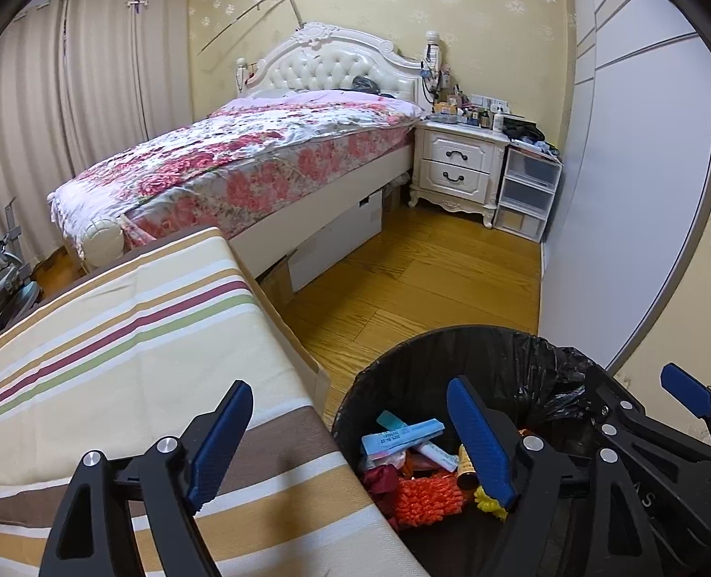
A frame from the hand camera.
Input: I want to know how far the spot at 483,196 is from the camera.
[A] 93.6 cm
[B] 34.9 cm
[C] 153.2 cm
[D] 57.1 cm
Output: C
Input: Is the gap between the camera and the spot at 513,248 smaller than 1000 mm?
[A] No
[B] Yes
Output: A
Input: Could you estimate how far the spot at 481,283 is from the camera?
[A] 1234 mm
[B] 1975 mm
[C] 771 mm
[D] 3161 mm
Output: A
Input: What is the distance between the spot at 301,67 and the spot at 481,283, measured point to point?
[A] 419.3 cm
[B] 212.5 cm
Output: B
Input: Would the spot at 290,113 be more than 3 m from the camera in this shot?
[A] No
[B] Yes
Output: A
